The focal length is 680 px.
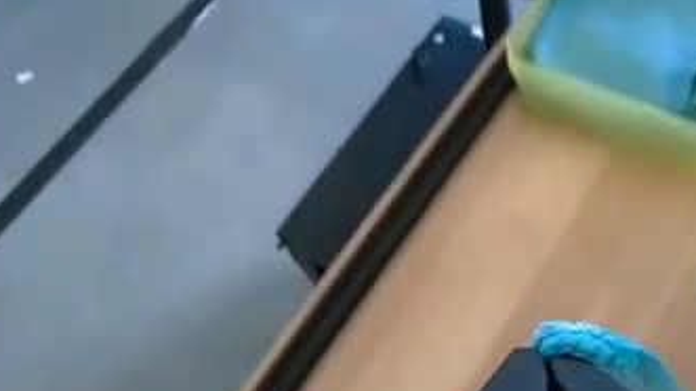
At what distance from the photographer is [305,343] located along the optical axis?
48.0 centimetres

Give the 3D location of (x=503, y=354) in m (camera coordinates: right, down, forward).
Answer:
(0.106, 0.109, 0.451)

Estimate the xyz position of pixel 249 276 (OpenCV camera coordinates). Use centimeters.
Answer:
(-20.6, 17.8, 152.9)

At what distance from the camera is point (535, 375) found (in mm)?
87

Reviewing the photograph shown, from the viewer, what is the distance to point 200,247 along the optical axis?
5.260ft

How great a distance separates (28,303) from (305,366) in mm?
1348

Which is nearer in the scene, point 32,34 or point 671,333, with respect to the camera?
point 671,333

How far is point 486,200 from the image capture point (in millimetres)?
516

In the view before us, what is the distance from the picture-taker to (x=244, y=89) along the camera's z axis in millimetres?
1822

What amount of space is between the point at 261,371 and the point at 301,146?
122.5 centimetres

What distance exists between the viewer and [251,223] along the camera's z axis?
1599 millimetres

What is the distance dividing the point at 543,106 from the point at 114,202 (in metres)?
1.381

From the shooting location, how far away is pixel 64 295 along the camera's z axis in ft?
5.354

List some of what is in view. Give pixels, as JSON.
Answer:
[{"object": "teal towel", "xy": [596, 345]}]

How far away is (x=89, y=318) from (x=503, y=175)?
1.284 meters

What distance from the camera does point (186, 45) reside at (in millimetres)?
1958

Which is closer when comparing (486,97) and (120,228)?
(486,97)

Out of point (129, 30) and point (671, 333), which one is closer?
point (671, 333)
